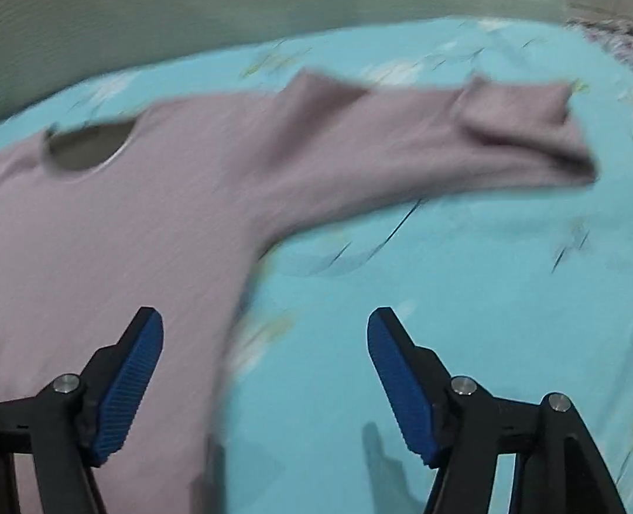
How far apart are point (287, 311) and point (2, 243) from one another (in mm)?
338

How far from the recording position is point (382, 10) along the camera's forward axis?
47.3cm

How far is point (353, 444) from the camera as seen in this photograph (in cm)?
18.6

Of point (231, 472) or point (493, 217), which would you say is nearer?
point (231, 472)

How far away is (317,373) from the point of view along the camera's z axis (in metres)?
0.21

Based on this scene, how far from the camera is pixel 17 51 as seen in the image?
37.7 centimetres

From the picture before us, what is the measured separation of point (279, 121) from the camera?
0.30 metres

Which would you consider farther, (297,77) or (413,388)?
(297,77)

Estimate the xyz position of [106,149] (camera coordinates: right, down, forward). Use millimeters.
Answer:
(-250, -127, 370)

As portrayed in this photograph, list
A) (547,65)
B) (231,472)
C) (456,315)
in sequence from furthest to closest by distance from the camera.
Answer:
(547,65) → (456,315) → (231,472)

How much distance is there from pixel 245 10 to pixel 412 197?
395 mm

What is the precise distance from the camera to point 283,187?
28.3 centimetres

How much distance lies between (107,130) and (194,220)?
235mm

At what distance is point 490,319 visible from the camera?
0.23 metres

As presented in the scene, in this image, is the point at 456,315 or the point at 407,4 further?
the point at 407,4

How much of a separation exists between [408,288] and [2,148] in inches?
24.44

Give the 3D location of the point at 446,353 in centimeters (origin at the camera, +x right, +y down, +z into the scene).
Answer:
(8.4, 6.2, 21.7)

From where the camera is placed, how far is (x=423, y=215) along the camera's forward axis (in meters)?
0.27

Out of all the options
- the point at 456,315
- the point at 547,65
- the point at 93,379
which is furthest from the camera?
the point at 547,65

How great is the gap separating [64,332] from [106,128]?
28.5 cm

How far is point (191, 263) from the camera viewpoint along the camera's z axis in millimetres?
265

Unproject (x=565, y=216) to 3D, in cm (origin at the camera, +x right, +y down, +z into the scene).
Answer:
(21.4, -2.7, 25.4)

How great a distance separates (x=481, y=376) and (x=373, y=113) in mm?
238
